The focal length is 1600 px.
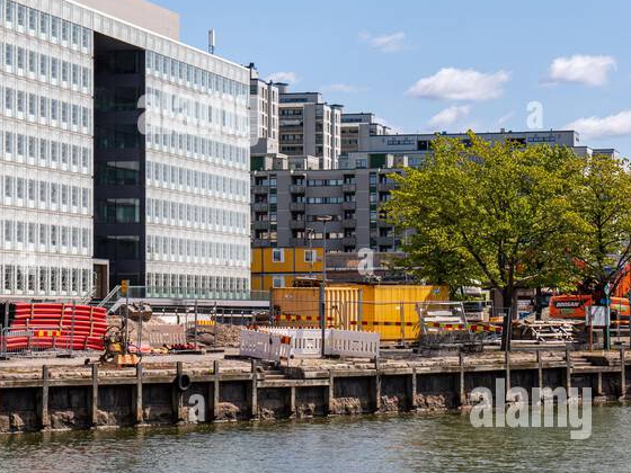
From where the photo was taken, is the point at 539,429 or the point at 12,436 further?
the point at 539,429

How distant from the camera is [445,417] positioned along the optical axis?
222ft

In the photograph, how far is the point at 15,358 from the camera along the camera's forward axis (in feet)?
219

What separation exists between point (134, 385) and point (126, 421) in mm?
1326

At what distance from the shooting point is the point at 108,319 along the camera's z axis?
259 ft

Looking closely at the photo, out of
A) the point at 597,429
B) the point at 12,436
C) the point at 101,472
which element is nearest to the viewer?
the point at 101,472

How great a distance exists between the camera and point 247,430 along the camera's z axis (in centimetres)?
5792

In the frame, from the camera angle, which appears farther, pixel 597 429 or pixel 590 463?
pixel 597 429

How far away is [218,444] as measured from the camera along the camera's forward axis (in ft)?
173

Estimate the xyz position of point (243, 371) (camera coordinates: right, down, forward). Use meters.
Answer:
(-2.81, 5.27, 62.80)

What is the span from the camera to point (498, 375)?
74.1 meters

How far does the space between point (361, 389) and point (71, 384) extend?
1529cm

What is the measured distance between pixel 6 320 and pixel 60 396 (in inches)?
510

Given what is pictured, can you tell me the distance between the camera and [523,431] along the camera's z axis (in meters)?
62.8

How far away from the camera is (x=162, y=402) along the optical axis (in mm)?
59026

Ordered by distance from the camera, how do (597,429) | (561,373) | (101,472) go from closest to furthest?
1. (101,472)
2. (597,429)
3. (561,373)

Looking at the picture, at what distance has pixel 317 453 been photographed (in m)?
51.1

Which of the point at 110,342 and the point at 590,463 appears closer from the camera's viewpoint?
the point at 590,463

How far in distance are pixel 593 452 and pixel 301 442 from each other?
9.80 metres

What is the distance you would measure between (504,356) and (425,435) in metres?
23.0

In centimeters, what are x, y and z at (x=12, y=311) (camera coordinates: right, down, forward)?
(-1334, 332, 6998)

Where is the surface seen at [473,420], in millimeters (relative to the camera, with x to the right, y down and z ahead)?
(6437, 7518, 66401)

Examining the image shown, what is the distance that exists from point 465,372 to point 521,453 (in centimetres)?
1745
